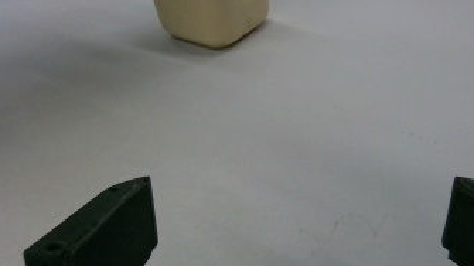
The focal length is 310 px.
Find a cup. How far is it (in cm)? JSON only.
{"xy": [211, 19], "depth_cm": 23.8}
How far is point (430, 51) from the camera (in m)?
0.244
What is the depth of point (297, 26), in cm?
28.7
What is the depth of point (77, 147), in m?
0.197
